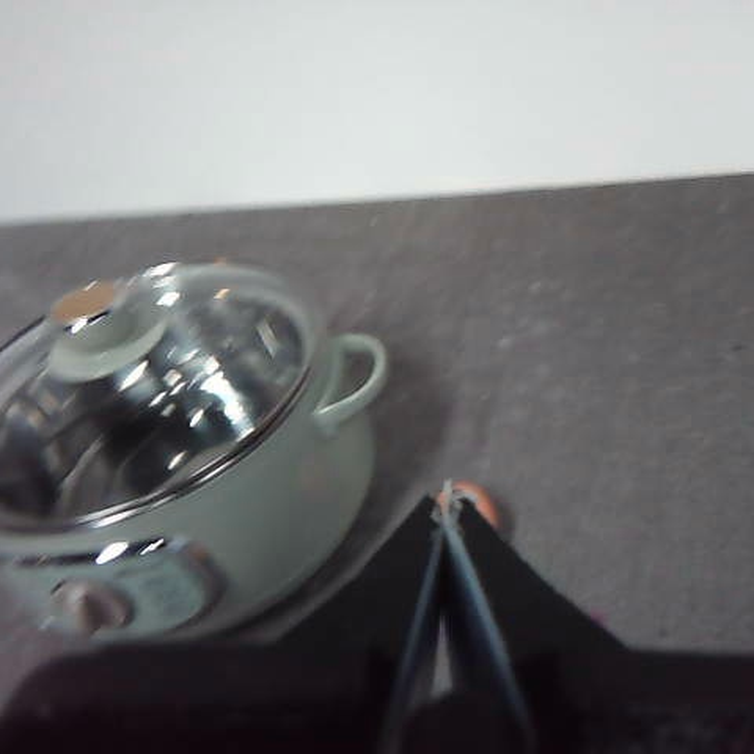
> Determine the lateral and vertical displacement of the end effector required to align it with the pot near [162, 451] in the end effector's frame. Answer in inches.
left by 8.3 and down by 6.6
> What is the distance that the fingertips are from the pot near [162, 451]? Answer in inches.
17.3
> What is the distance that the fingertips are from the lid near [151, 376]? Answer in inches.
16.6
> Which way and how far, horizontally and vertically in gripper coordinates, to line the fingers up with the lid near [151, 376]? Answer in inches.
left by 8.2 and down by 4.3
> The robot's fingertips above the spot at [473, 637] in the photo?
yes
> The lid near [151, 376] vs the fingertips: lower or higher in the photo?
higher
